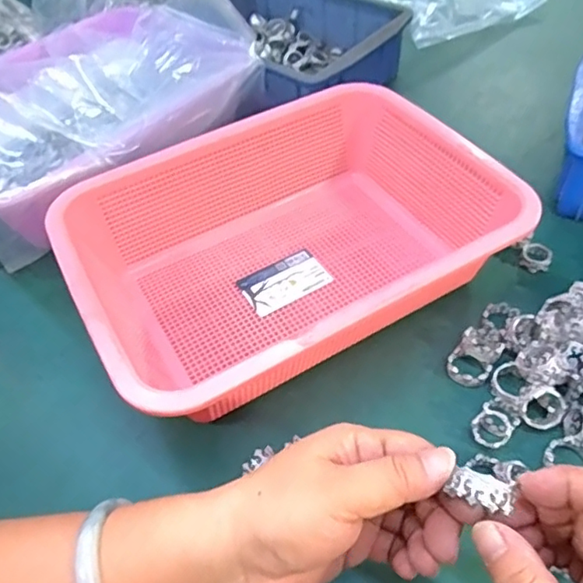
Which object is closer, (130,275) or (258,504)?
(258,504)

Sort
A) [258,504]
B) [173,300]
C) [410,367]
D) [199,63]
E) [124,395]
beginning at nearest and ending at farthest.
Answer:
1. [258,504]
2. [124,395]
3. [410,367]
4. [173,300]
5. [199,63]

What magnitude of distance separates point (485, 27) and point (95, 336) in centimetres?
61.9

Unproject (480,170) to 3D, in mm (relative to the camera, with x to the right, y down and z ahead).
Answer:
(140, -90, 411)

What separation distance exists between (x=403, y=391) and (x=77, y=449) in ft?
0.732

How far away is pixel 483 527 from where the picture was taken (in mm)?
225

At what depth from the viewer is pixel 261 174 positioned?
485 millimetres

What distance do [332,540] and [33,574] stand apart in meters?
0.133

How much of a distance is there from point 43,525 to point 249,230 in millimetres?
292

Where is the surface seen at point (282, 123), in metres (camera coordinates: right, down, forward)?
(-0.007, -0.143, 0.470)

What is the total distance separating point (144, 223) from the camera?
451 millimetres

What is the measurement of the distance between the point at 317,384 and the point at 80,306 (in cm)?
16.4

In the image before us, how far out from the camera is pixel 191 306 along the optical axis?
435 millimetres

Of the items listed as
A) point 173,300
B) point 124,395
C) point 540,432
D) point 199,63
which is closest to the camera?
point 124,395

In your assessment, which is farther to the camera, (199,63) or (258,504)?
(199,63)

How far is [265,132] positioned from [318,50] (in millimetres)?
265

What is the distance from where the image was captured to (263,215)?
0.495m

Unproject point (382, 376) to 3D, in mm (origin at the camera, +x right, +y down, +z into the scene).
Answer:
(64, 59, 388)

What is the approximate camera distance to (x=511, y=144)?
0.553 metres

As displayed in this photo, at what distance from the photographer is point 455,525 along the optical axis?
24.8cm

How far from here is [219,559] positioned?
23.6cm

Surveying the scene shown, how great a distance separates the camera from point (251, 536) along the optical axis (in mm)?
233

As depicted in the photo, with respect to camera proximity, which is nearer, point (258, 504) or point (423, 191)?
point (258, 504)
